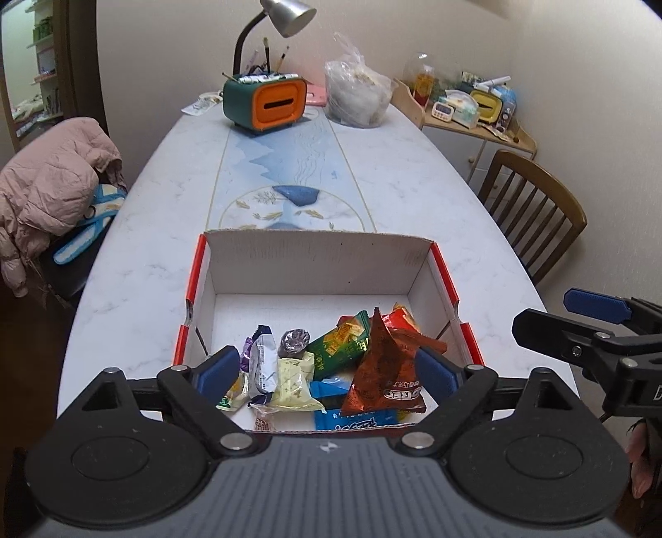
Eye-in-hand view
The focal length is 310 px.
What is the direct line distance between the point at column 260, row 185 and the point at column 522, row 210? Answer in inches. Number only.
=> 40
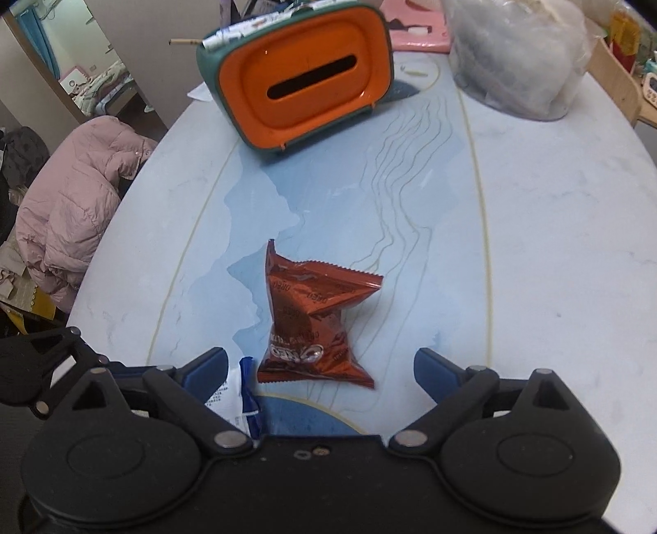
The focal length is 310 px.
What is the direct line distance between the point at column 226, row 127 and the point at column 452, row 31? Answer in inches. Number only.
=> 14
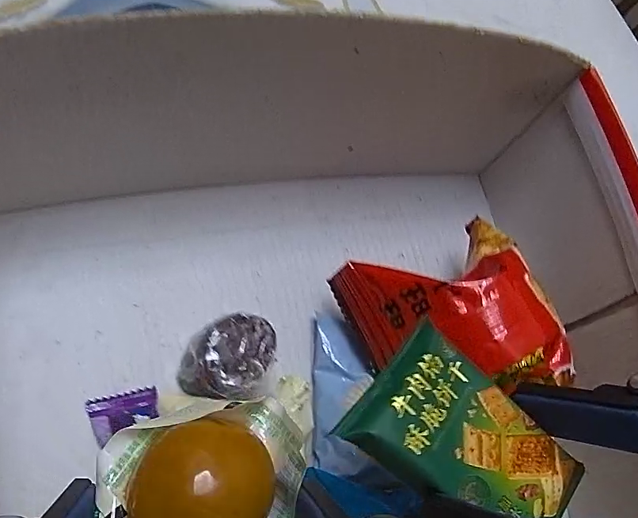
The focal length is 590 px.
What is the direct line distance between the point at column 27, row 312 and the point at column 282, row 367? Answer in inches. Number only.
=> 4
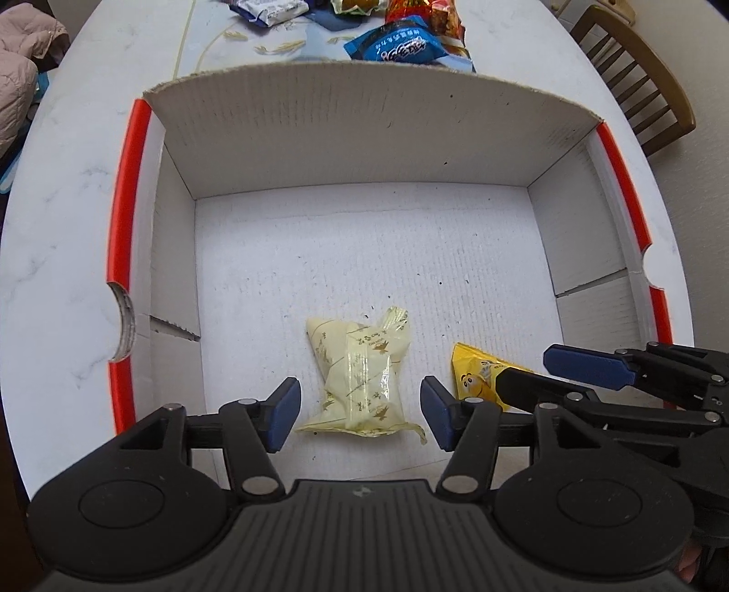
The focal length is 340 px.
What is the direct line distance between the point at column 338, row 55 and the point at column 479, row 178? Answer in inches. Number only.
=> 7
